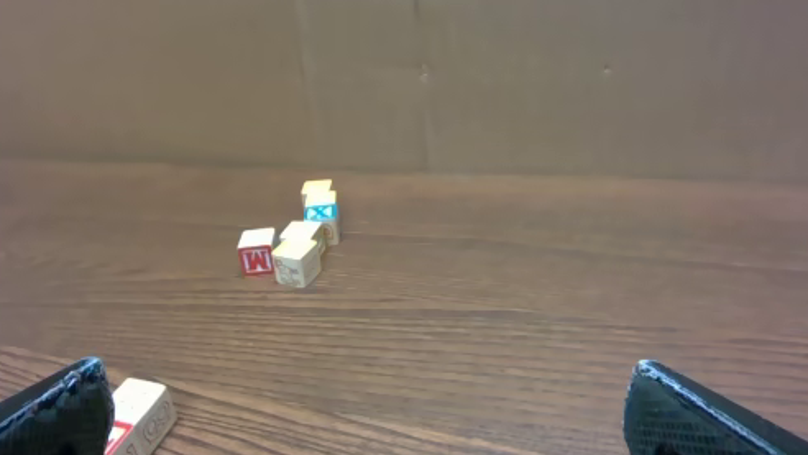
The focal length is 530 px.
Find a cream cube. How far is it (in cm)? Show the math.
Location: (298, 260)
Endpoints: (296, 238), (296, 286)
Span in pixels = 286 - 238 = 48 px
Actual span ≈ 4.0 cm
Depth = focal length * actual span / span in pixels = 530 * 4.0 / 48 = 44.2 cm
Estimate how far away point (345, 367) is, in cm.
36.2
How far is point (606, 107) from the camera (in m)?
0.550
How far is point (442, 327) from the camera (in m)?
0.388
